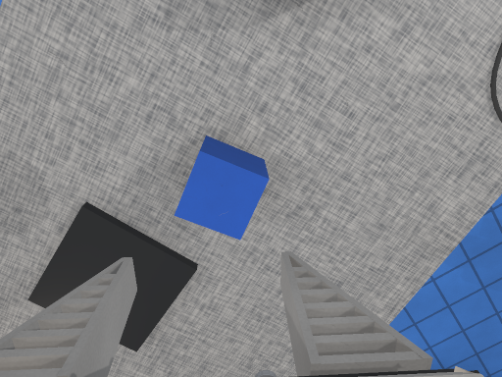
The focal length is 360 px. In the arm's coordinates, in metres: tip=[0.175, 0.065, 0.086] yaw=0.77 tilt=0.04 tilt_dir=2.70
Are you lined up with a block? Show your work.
Block: pixel (223, 188)
Where the gripper would land: (220, 187)
Offset right in the image ≈ 0.001 m
Offset up in the image ≈ -0.001 m
Image right, in the arm's axes = (cos(yaw), sin(yaw)) = (cos(0.77), sin(0.77)) = (0.718, 0.696)
Image up, in the arm's axes = (-sin(yaw), cos(yaw)) = (-0.696, 0.718)
Move = offset right × image right + offset up × image up = 0.001 × (0.718, 0.696) + (-0.001) × (-0.696, 0.718) = (0.001, 0.000) m
New position = tip + move = (0.175, 0.065) + (0.001, 0.000) = (0.176, 0.065) m
Length of the move = √(0.001² + 0.000²) = 0.001 m
Lined up (within 0.02 m)? 0.001 < 0.02, so yes
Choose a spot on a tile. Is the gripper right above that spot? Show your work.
Tile: pixel (101, 248)
Where the gripper would land: (220, 187)
Offset right in the image ≈ -0.099 m
Offset up in the image ≈ -0.063 m
Image right, in the arm's axes = (cos(yaw), sin(yaw)) = (cos(0.77), sin(0.77)) = (0.718, 0.696)
Image up, in the arm's axes = (-sin(yaw), cos(yaw)) = (-0.696, 0.718)
Move = offset right × image right + offset up × image up = -0.099 × (0.718, 0.696) + (-0.063) × (-0.696, 0.718) = (-0.027, -0.114) m
New position = tip + move = (0.175, 0.065) + (-0.027, -0.114) = (0.148, -0.049) m
Length of the move = √((-0.027)² + (-0.114)²) = 0.117 m
Lined up (within 0.02 m)? 0.117 ≥ 0.02, so no
